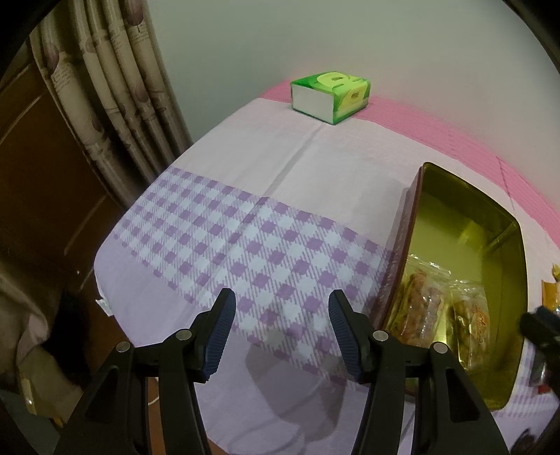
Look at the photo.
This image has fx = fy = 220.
Looking through the camera, the point at x=229, y=242 is about 0.214 m away.
The estimated depth of the point at x=297, y=183 from the camera is 0.250 m.
In terms of distance to the camera, between the point at x=241, y=85 and the point at x=451, y=134 the larger belongs to the point at x=241, y=85.
The distance from the point at x=377, y=193 to the point at x=327, y=160 is 0.080 m.
In camera coordinates, the point at x=348, y=274 has a depth of 0.186 m.
From where the picture was taken, the point at x=327, y=160 is about 0.270 m away.
The point at x=377, y=193 appears at a camera distance of 0.237 m.
